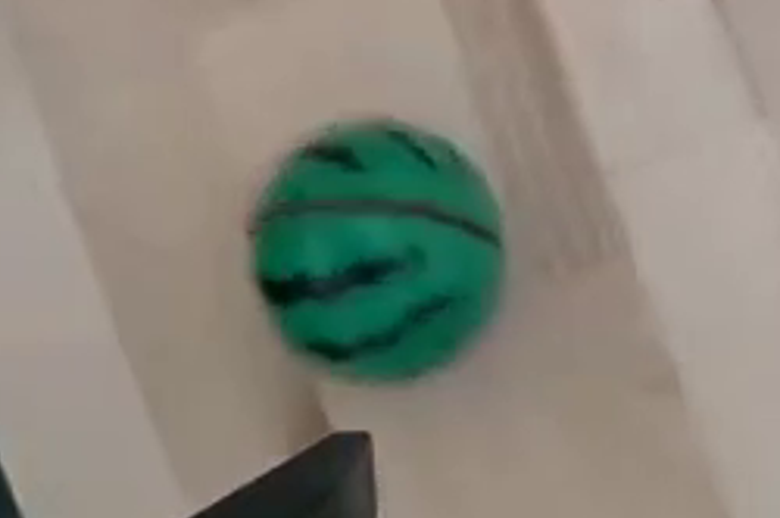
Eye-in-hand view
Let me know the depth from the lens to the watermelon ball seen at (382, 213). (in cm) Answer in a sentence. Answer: In this image, the depth of the watermelon ball seen at (382, 213) is roughly 21.8 centimetres.
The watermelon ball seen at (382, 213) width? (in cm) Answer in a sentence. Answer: To fit around the watermelon ball seen at (382, 213), the fingers should spread 5.5 centimetres.
